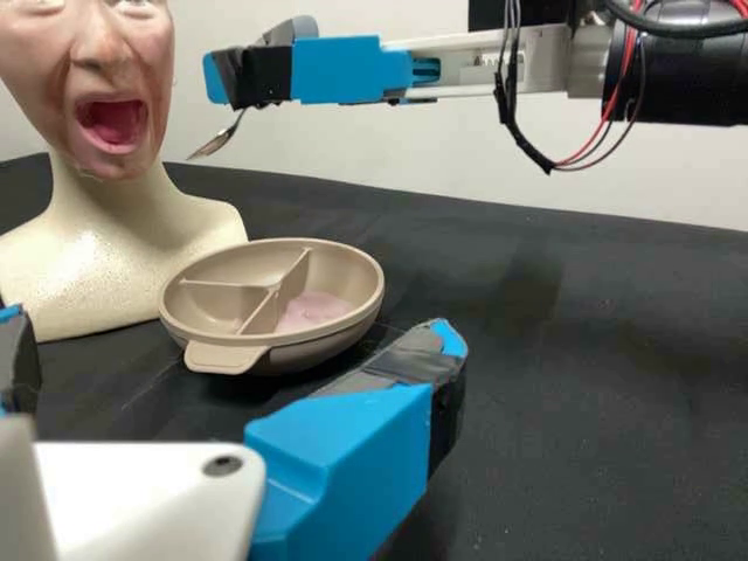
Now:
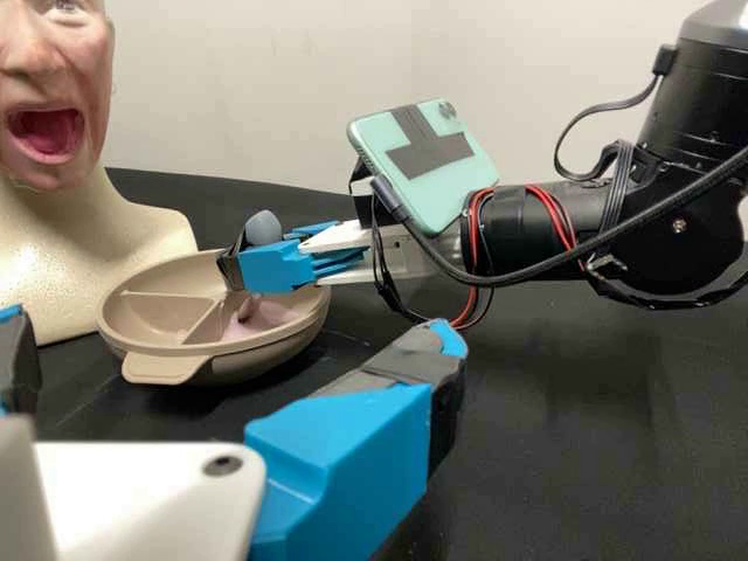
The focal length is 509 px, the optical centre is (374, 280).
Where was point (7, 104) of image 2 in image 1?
[77, 95]
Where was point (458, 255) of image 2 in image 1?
moved
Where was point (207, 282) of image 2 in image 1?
[261, 272]
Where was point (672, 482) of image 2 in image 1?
out of view
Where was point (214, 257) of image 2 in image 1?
[264, 247]
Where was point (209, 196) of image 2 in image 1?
[256, 189]
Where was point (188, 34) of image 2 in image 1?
[237, 28]
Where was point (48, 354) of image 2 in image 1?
[110, 339]
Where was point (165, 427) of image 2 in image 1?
[224, 414]
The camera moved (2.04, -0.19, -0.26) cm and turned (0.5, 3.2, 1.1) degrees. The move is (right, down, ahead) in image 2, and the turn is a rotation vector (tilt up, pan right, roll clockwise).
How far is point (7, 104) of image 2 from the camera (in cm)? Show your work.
Match in image 1: (77, 95)
Lens distortion: small
With the camera's turn undone = (77, 95) rotated by (-0.5, -3.2, -1.1) degrees = (35, 100)
Parallax in x = 35 − 7 = 28 px
Pixels from centre = 35 − 374 = -339 px
Depth = (focal length × move right − pixels from centre × move ahead) ÷ parallax = (509 × 2.04 − (-339) × (-0.26)) ÷ 28 = (1038.36 − 88.14) ÷ 28 = 950.22 ÷ 28 = 33.9 cm
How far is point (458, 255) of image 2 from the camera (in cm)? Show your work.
Match in image 1: it moved, so can't triangulate
Depth by eye ≈ 29.8 cm
